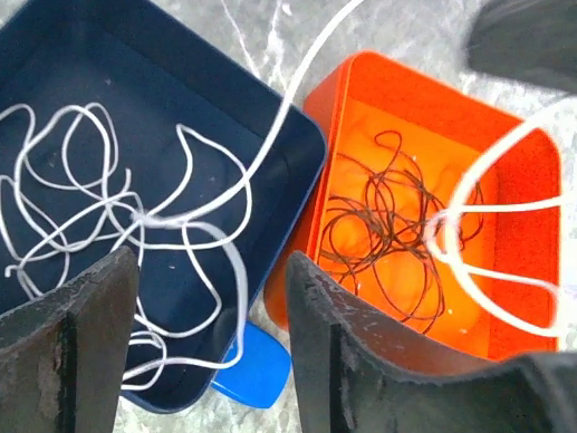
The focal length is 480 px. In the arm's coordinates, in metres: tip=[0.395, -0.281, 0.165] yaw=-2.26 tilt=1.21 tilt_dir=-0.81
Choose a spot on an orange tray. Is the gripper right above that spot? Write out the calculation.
Orange tray: at (374, 98)
Spot straight below the gripper: (140, 303)
Error right in the picture ≈ 0.165 m
Error up in the picture ≈ 0.159 m
Picture right, in the arm's axes = (cos(yaw), sin(yaw)) = (cos(-2.26), sin(-2.26)) = (-0.636, -0.772)
Picture up, in the arm's axes = (-sin(yaw), cos(yaw)) = (0.772, -0.636)
Move = error right * picture right + error up * picture up = 0.165 * (-0.636, -0.772) + 0.159 * (0.772, -0.636) = (0.018, -0.229) m
Goal = tip + move = (0.395, -0.281) + (0.018, -0.229) = (0.413, -0.510) m
Length of the move = sqrt(0.018^2 + (-0.229)^2) = 0.230 m
Lined up (within 0.02 m)? 0.230 >= 0.02, so no
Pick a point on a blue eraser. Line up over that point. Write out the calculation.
Blue eraser: at (252, 383)
Spot straight below the gripper: (140, 303)
Error right in the picture ≈ 0.065 m
Error up in the picture ≈ -0.044 m
Picture right, in the arm's axes = (cos(yaw), sin(yaw)) = (cos(-2.26), sin(-2.26)) = (-0.636, -0.772)
Picture up, in the arm's axes = (-sin(yaw), cos(yaw)) = (0.772, -0.636)
Move = error right * picture right + error up * picture up = 0.065 * (-0.636, -0.772) + (-0.044) * (0.772, -0.636) = (-0.075, -0.022) m
Goal = tip + move = (0.395, -0.281) + (-0.075, -0.022) = (0.320, -0.303) m
Length of the move = sqrt((-0.075)^2 + (-0.022)^2) = 0.078 m
Lined up to begin with (within 0.02 m)? 0.078 >= 0.02, so no
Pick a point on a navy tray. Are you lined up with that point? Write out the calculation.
Navy tray: at (90, 46)
Spot straight below the gripper: (140, 303)
Error right in the picture ≈ -0.044 m
Error up in the picture ≈ 0.162 m
Picture right, in the arm's axes = (cos(yaw), sin(yaw)) = (cos(-2.26), sin(-2.26)) = (-0.636, -0.772)
Picture up, in the arm's axes = (-sin(yaw), cos(yaw)) = (0.772, -0.636)
Move = error right * picture right + error up * picture up = -0.044 * (-0.636, -0.772) + 0.162 * (0.772, -0.636) = (0.153, -0.069) m
Goal = tip + move = (0.395, -0.281) + (0.153, -0.069) = (0.548, -0.350) m
Length of the move = sqrt(0.153^2 + (-0.069)^2) = 0.168 m
Lined up (within 0.02 m)? 0.168 >= 0.02, so no
